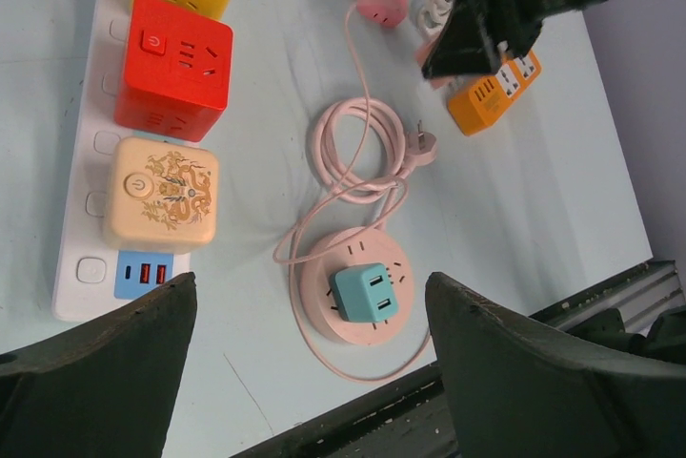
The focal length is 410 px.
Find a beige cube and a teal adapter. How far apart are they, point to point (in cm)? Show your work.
Beige cube: at (164, 176), depth ≈ 22.3 cm
Teal adapter: at (366, 301), depth ≈ 29.2 cm
Gap in the image plane ≈ 14.3 cm
Depth gap = 29.2 - 22.3 = 6.9 cm
Straight-line distance = sqrt(gap in the image plane^2 + depth gap^2) = sqrt(14.3^2 + 6.9^2) = 15.9 cm
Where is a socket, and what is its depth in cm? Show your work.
Position in the image: (374, 248)
Edges: (337, 248), (385, 341)
Size in pixels = sqrt((385 - 337)^2 + (341 - 248)^2) = 105 px
True size ≈ 9.0 cm
Depth = focal length * true size / size in pixels = 410 * 9.0 / 105 = 35.1 cm
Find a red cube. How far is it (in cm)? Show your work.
Position in the image: (175, 78)
Edges: (125, 61), (229, 80)
Size in pixels = sqrt((229 - 125)^2 + (80 - 61)^2) = 106 px
True size ≈ 5.8 cm
Depth = focal length * true size / size in pixels = 410 * 5.8 / 106 = 22.4 cm
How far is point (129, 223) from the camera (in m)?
0.211
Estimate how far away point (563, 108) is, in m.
0.591
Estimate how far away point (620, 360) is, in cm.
7.0
